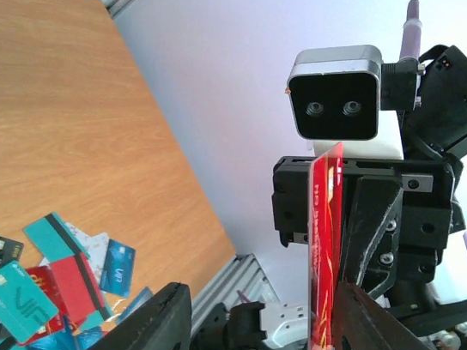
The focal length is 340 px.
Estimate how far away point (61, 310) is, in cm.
43.6
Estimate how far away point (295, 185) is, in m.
0.198
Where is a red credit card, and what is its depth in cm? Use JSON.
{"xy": [320, 308], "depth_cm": 10.1}
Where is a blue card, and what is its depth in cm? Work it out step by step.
Pixel: (117, 277)
Opposite edges: (113, 293), (124, 245)
Span in pixels = sqrt((124 - 113)**2 + (293 - 245)**2) = 49 px
Physical span ~ 8.0 cm
Depth = focal length * physical span / span in pixels = 340 * 8.0 / 49 = 55.5 cm
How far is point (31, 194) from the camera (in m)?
0.467
